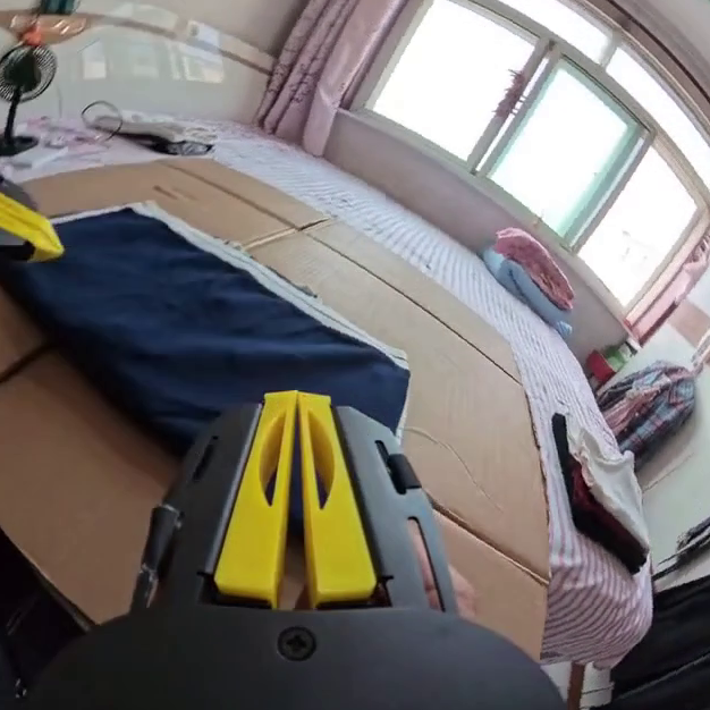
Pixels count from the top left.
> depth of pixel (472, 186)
About 274.3 centimeters from the camera.
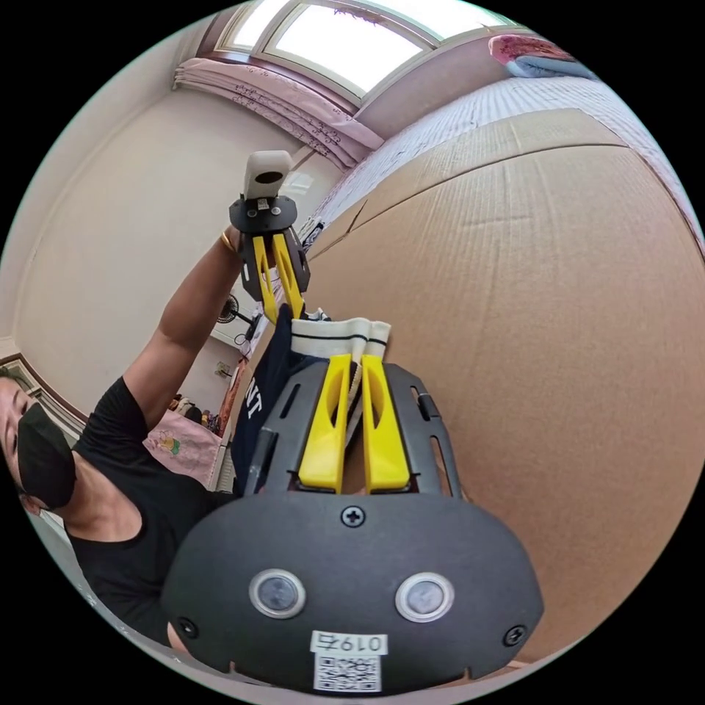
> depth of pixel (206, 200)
About 153.2 centimeters from the camera.
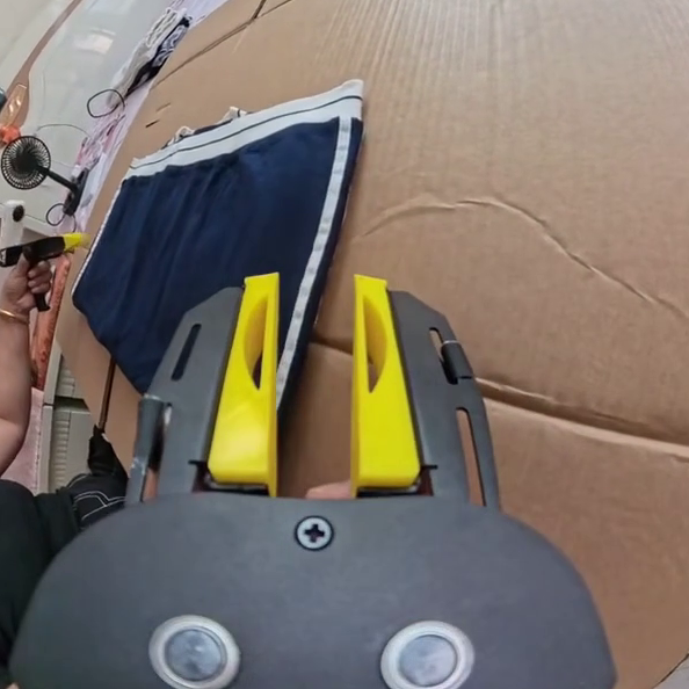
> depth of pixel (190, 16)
About 89.0 centimeters from the camera.
